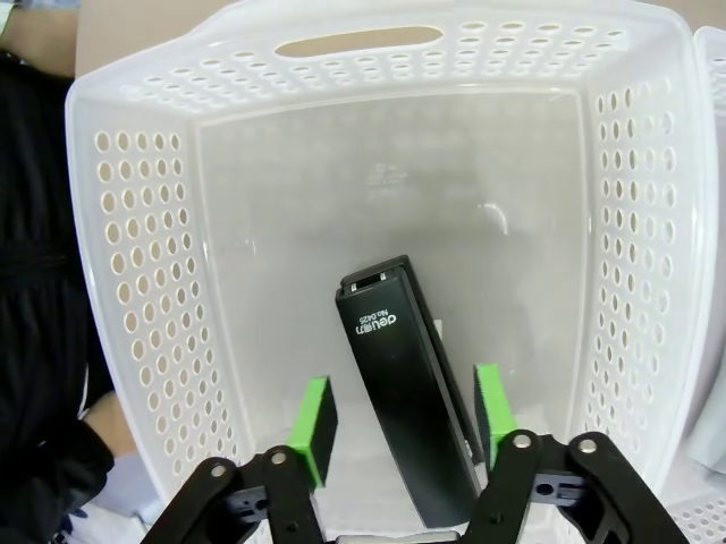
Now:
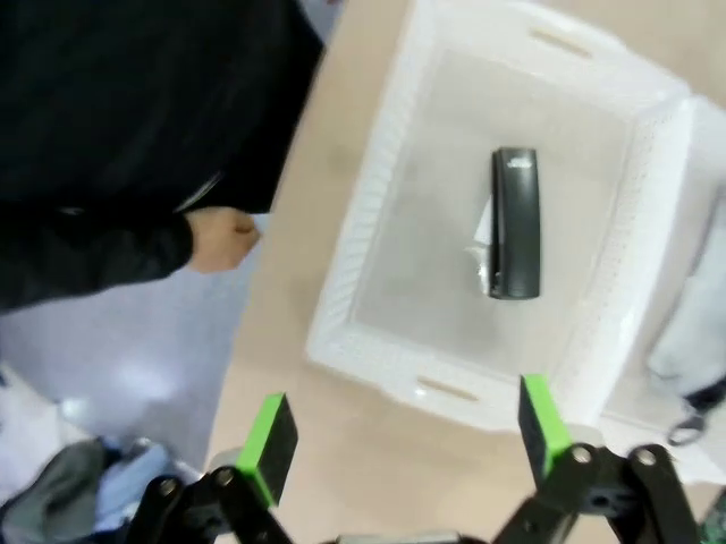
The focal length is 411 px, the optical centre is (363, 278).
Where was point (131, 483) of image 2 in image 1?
out of view
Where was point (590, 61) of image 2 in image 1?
[438, 41]
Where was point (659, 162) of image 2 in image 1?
[661, 201]
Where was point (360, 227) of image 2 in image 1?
hidden
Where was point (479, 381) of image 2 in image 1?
out of view
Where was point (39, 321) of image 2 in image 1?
hidden
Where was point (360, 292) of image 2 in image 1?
hidden
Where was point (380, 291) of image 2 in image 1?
hidden
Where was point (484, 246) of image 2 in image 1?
hidden
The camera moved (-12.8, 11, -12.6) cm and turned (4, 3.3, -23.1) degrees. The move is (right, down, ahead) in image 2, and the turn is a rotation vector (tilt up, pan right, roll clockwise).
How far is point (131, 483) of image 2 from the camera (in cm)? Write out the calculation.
Match in image 1: out of view, so can't triangulate
Estimated depth ~ 128.3 cm
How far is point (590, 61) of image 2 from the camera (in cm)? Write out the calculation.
Match in image 1: (438, 41)
Lens distortion: too large to triangulate
Estimated depth ~ 24.7 cm
